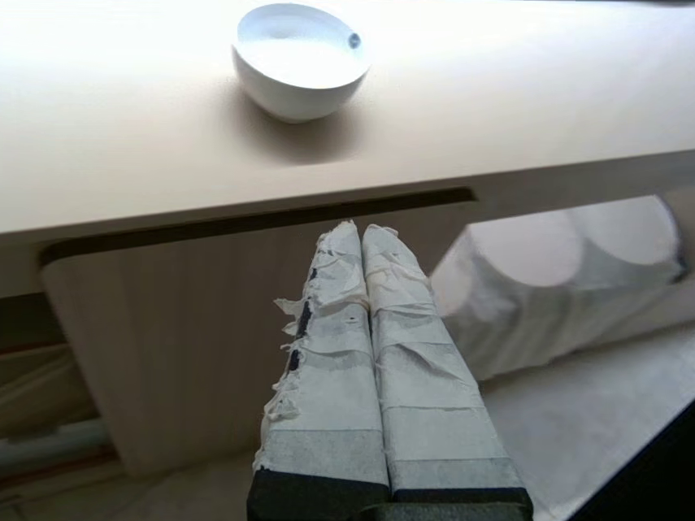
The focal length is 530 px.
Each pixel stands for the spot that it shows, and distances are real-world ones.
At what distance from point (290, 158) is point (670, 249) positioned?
107.3 cm

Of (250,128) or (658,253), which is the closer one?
(250,128)

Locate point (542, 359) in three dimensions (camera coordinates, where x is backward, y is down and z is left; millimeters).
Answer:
(-1345, 249, -485)

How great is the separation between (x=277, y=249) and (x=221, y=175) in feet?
0.283

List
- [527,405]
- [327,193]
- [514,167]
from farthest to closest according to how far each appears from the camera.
[527,405]
[514,167]
[327,193]

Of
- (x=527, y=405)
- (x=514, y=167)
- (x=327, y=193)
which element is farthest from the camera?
(x=527, y=405)

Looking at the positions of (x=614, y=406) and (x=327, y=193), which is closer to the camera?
(x=327, y=193)

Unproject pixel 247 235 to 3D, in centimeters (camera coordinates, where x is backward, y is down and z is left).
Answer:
(-43.0, -2.1, 8.2)

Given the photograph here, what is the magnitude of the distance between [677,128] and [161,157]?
1.923ft

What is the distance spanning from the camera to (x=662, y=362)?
1585 mm

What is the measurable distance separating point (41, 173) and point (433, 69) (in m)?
0.400

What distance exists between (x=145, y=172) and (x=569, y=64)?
52.1 cm

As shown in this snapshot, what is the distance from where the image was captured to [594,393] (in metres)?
1.464

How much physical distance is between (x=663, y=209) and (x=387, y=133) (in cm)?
97.1

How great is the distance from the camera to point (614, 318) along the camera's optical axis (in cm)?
129.7

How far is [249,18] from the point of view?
0.437m

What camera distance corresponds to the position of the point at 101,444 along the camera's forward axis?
38.08 inches

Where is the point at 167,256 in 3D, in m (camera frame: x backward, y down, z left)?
(-0.412, -0.003, 0.144)

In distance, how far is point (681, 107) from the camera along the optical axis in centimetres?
67.1

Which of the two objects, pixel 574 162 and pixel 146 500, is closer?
pixel 574 162

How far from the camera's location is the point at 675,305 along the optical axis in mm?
1452

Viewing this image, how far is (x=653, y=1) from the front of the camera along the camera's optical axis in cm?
81.8

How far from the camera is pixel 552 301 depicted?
3.454 ft
